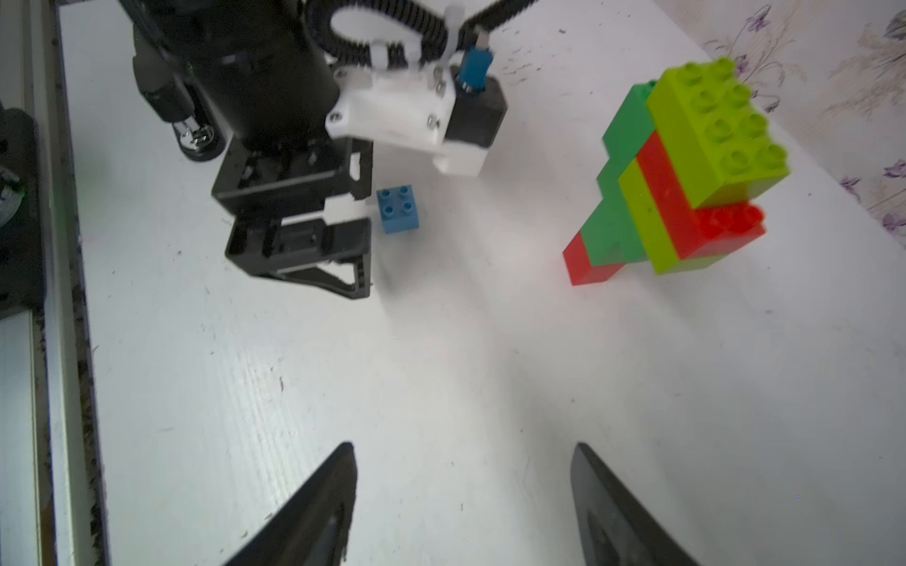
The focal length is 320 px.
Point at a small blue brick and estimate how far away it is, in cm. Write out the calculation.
Pixel: (398, 208)
Endpoints: (394, 187), (401, 231)
Size in pixels = √((401 - 394)² + (231 - 187)²) = 45 px
Real size ≈ 3.8 cm
Depth = focal length × real size / size in pixels = 320 × 3.8 / 45 = 27.0 cm
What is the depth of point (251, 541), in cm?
6.3
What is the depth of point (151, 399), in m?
0.226
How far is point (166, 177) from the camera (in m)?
0.292
